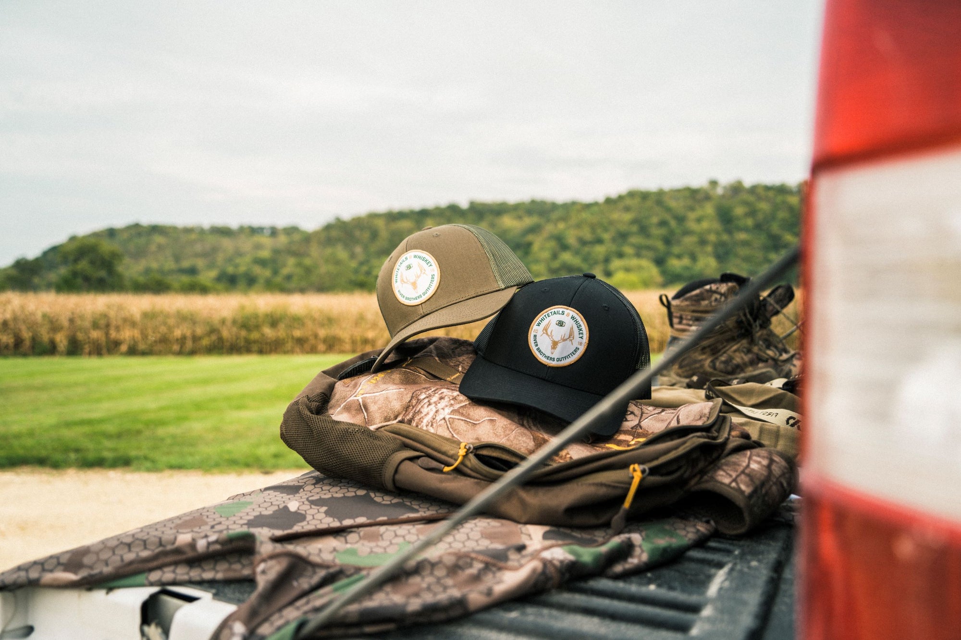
Question: From where the camera stands, is the hunting boot or the spot at pixel (870, 525) closer?
Answer: The spot at pixel (870, 525).

Question: What's the distance to the spot at pixel (875, 269) from the camera position?
Answer: 35.3 centimeters.

Question: Determine whether the black trucker cap seen at (560, 350) or the spot at pixel (875, 365) is closer to the camera.
Answer: The spot at pixel (875, 365).

